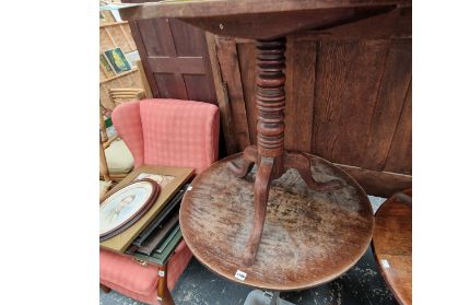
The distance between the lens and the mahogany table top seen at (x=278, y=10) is 0.670 metres.
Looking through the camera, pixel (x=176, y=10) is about 0.722 metres away.
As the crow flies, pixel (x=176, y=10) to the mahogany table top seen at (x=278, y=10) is 0.246 metres.
